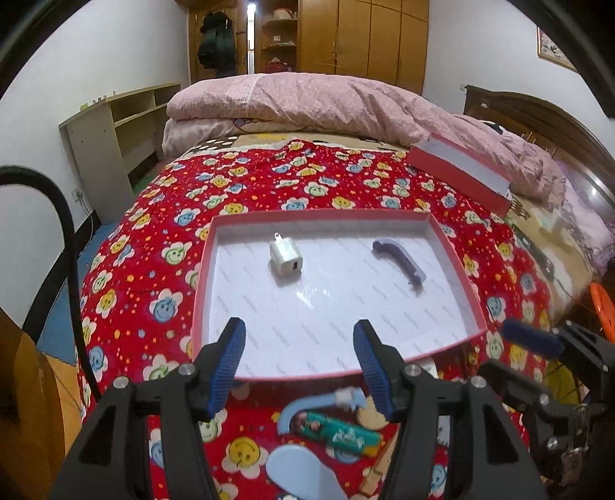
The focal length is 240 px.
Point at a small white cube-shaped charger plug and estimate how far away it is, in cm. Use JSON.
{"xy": [285, 260], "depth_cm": 22.7}
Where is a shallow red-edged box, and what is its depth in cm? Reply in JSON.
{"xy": [202, 269], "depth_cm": 21.0}
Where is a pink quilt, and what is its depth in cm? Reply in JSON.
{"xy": [308, 100], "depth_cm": 64.7}
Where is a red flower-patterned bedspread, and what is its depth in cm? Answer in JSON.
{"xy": [142, 269], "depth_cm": 24.1}
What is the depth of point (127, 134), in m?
1.17
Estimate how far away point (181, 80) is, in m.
2.05
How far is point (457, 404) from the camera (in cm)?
5.8
